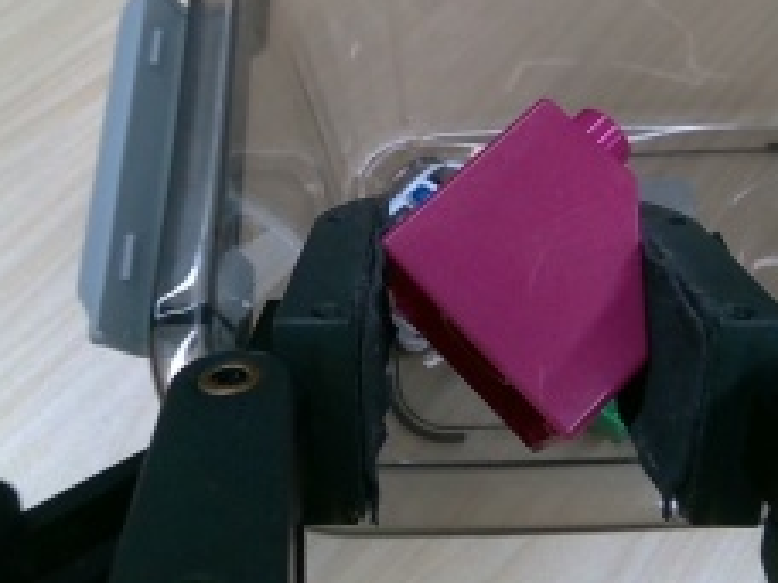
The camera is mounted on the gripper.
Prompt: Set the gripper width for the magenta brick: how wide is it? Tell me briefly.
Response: Around 33 millimeters across.

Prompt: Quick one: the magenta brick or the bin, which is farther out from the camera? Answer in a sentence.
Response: That's the bin.

